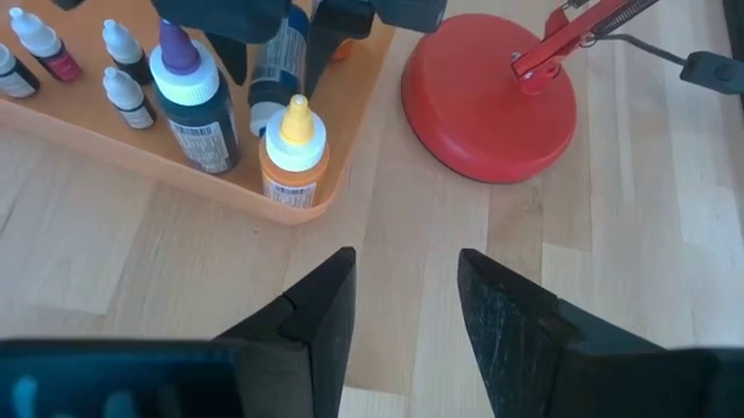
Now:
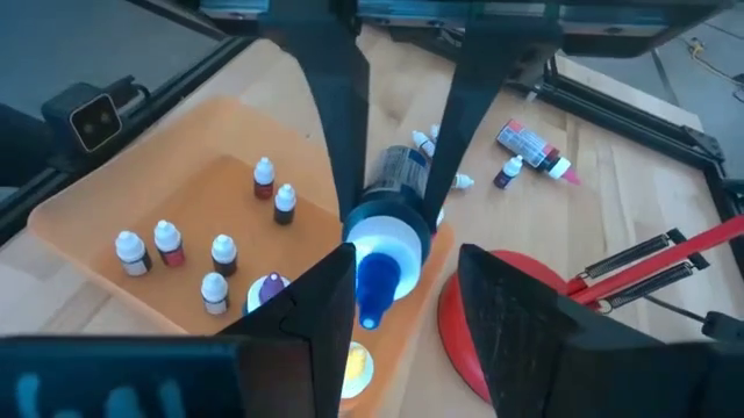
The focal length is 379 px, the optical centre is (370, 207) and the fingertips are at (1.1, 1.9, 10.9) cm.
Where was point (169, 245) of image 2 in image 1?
[44, 47]
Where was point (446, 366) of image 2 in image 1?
[416, 143]
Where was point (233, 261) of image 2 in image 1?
[141, 58]
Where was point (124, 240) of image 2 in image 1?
out of view
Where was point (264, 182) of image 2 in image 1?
out of view
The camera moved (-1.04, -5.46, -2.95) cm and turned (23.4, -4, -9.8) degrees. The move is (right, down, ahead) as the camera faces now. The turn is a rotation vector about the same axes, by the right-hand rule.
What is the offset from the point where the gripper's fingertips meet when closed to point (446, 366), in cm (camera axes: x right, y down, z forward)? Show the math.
Match in image 1: (416, 143)
Lens distortion: small
Without the rotation = (416, 143) rotated by (-23.4, 4, 9.8) degrees = (441, 311)
Parallax in y = 311 - 366 = -55 px
Pixels from centre = 311 - 207 = 104 px
Depth = (focal length * move down - pixels from centre * move ahead) / parallax = (379 * (-5.46) - 104 * (-2.95)) / (-55) = (-2069.34 - (-306.8)) / (-55) = -1762.54 / (-55) = 32.0 cm
Right of the camera = (x - centre x) * depth / focal length = (446 - 370) * 32.0 / 379 = 6.4 cm
Down from the camera = (y - centre y) * depth / focal length = (366 - 207) * 32.0 / 379 = 13.4 cm
From the fingertips = (right, down, depth) - fingertips = (6.4, 13.4, 32.0) - (1.1, 1.9, 10.9) = (5.3, 11.5, 21.1) cm
Would the fingertips close on that exact spot? no
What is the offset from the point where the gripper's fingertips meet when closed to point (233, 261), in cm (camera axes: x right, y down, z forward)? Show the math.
Match in image 1: (141, 58)
Lens distortion: small
Without the rotation = (141, 58) rotated by (-23.4, 4, 9.8) degrees = (206, 192)
Parallax in y = 192 - 261 = -69 px
Pixels from centre = 192 - 207 = -15 px
Depth = (focal length * move down - pixels from centre * move ahead) / parallax = (379 * (-5.46) - (-15) * (-2.95)) / (-69) = (-2069.34 - 44.25) / (-69) = -2113.59 / (-69) = 30.6 cm
Right of the camera = (x - centre x) * depth / focal length = (233 - 370) * 30.6 / 379 = -11.1 cm
Down from the camera = (y - centre y) * depth / focal length = (261 - 207) * 30.6 / 379 = 4.4 cm
From the fingertips = (right, down, depth) - fingertips = (-11.1, 4.4, 30.6) - (1.1, 1.9, 10.9) = (-12.2, 2.5, 19.7) cm
Would the fingertips close on that exact spot? no
